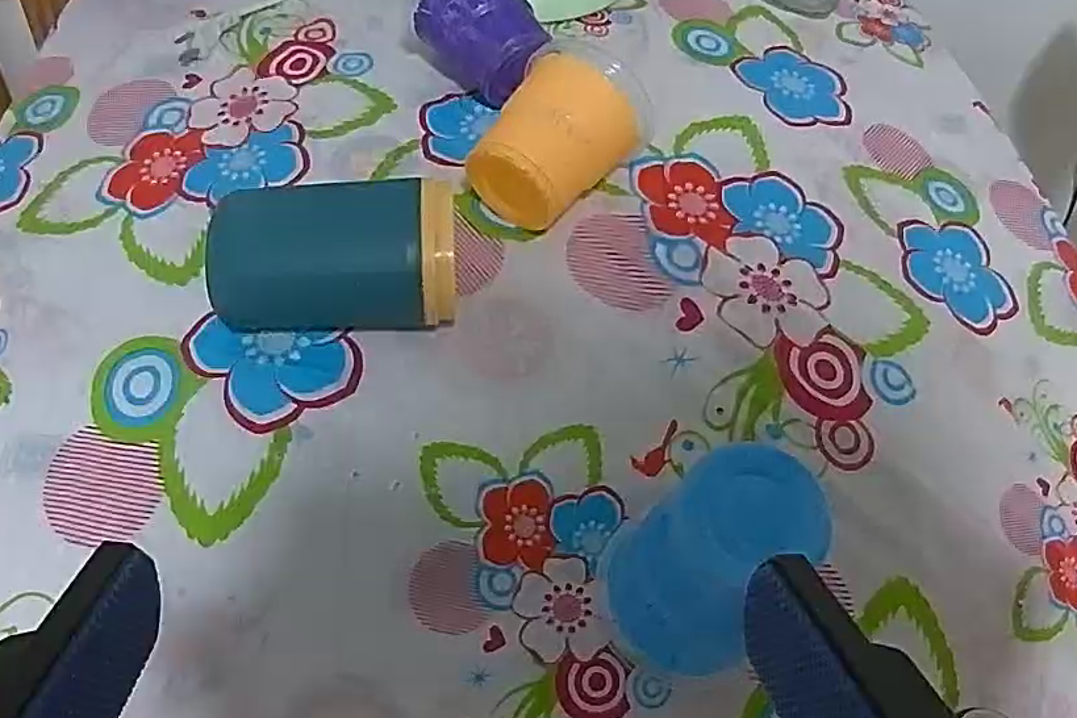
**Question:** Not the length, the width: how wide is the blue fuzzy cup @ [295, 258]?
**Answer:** 6.4 cm

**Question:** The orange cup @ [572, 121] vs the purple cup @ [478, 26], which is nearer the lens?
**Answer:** The orange cup

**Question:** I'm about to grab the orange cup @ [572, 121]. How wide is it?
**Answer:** 6.1 cm

